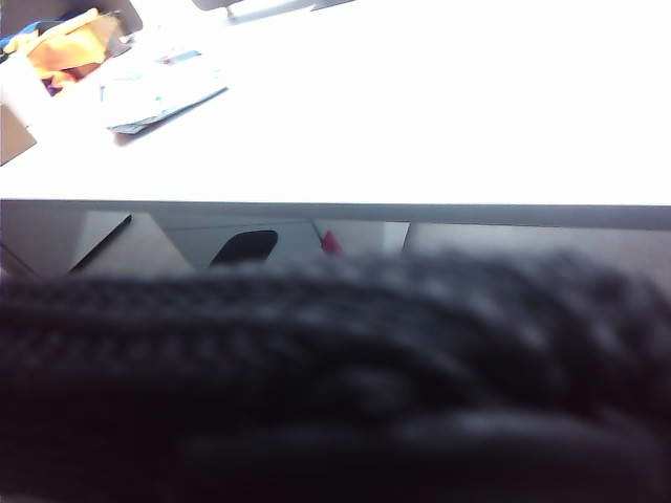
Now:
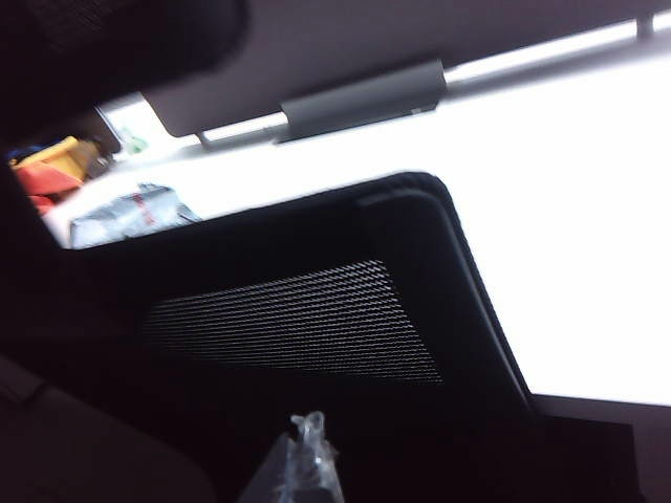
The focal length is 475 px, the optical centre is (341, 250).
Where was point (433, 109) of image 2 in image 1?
out of view
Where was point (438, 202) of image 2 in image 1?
moved
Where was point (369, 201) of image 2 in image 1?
moved
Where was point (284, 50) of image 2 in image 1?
out of view
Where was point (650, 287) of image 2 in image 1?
out of view
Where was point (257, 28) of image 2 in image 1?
out of view
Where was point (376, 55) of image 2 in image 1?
out of view
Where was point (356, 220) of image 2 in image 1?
moved
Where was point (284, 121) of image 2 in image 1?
out of view
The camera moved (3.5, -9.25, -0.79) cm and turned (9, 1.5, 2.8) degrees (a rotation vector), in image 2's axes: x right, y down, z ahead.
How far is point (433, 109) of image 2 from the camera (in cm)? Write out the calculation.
In image 1: out of view, so can't triangulate
Depth by eye: about 86.2 cm
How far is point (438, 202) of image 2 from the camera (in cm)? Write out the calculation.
In image 1: it moved, so can't triangulate
Depth by eye: about 19.9 cm
